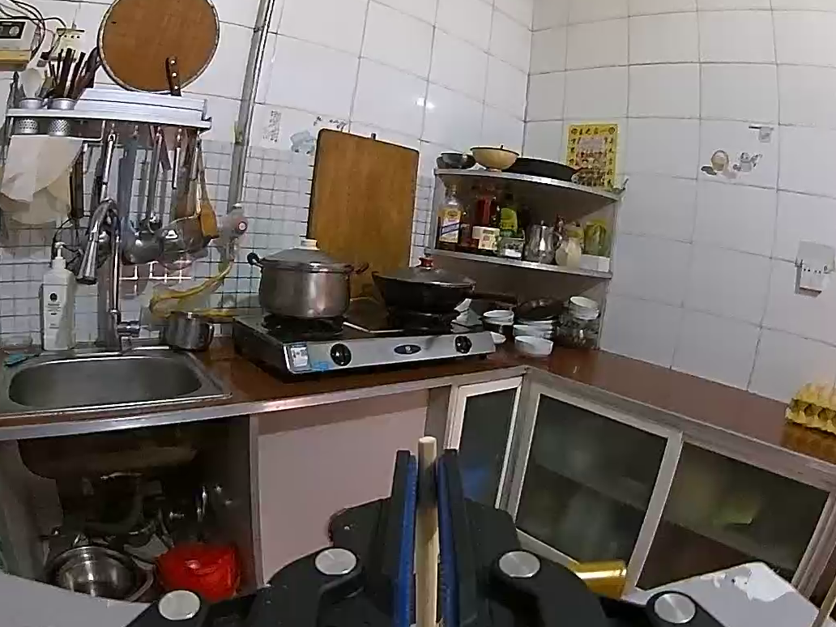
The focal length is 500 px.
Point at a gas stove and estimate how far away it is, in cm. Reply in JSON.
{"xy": [368, 337], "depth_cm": 126.5}
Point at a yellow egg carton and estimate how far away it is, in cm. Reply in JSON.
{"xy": [823, 407], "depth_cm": 112.2}
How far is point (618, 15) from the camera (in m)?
1.767
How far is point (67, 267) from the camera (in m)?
1.077
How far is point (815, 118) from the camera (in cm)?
124.3
